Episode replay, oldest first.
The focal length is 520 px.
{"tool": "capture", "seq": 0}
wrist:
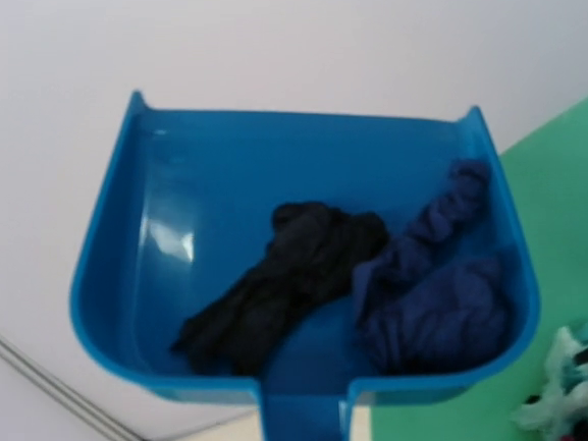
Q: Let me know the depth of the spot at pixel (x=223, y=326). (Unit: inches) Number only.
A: 5.4
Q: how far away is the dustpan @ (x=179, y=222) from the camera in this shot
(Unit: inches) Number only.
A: 6.2
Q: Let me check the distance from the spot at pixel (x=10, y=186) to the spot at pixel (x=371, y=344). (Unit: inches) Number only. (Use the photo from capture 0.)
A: 28.2
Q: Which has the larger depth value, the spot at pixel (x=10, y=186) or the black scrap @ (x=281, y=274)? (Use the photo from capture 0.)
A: spot at pixel (x=10, y=186)
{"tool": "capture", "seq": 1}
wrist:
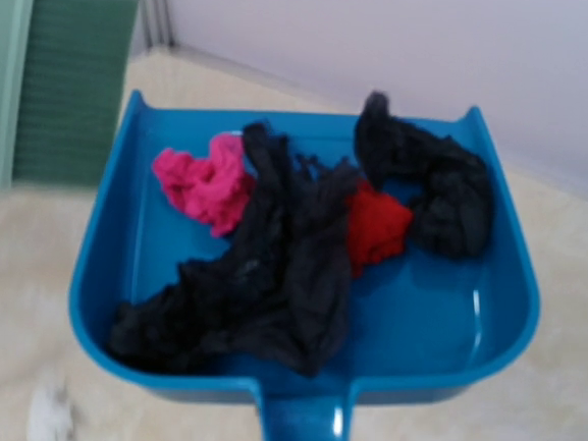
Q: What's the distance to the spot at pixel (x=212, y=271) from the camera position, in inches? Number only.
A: 4.9
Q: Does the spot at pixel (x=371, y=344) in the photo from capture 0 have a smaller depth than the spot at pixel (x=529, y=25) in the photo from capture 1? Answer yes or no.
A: yes
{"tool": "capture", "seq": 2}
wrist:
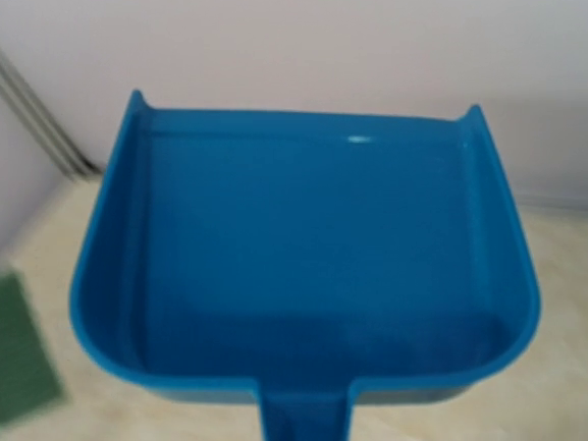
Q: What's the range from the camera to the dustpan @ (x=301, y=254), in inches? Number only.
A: 6.1
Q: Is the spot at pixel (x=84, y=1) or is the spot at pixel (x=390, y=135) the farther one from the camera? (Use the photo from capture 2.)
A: spot at pixel (x=84, y=1)
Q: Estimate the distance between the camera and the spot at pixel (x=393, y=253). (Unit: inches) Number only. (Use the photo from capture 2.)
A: 6.1
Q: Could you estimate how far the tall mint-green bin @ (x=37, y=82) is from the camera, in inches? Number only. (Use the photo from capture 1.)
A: 10.7
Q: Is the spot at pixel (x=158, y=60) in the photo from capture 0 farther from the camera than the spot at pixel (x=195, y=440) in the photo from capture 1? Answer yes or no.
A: yes
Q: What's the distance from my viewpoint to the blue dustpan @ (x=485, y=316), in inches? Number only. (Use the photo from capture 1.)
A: 5.3
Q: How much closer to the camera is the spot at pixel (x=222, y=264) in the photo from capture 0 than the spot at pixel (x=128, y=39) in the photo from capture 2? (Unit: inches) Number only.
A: 15.7
